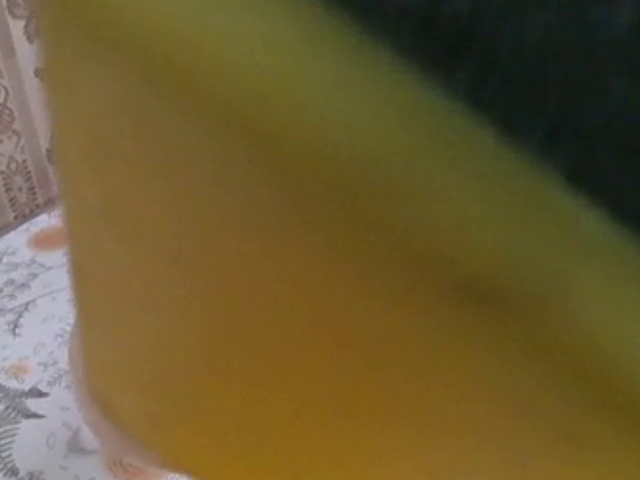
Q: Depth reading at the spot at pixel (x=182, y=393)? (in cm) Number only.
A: 4.0
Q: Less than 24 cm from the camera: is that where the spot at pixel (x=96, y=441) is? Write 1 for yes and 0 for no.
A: 0
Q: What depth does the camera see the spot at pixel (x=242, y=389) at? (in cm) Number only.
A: 3.7
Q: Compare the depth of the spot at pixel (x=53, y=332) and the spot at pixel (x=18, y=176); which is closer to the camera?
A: spot at pixel (x=53, y=332)
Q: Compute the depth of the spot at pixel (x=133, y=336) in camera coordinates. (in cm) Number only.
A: 3.8
